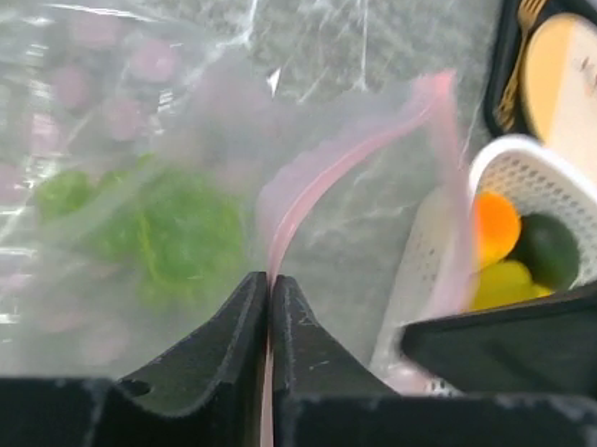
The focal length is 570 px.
<question>Compare the depth of the point at x=301, y=345 and the zip-top bag @ x=111, y=147; which is closer to the camera?
(1) the point at x=301, y=345 (2) the zip-top bag @ x=111, y=147</question>
<answer>1</answer>
<question>Please give distance of the point at x=236, y=230 from the zip-top bag @ x=111, y=147.
(1) 103 millimetres (2) 53 millimetres</question>
<answer>1</answer>
<question>Estimate how far from the lens the point at x=236, y=230 is.
(1) 205 millimetres (2) 104 millimetres (3) 405 millimetres (4) 53 millimetres</question>
<answer>3</answer>
<question>Report the depth value at the point at x=567, y=178.
(1) 477 millimetres (2) 1710 millimetres (3) 3239 millimetres (4) 903 millimetres</question>
<answer>1</answer>
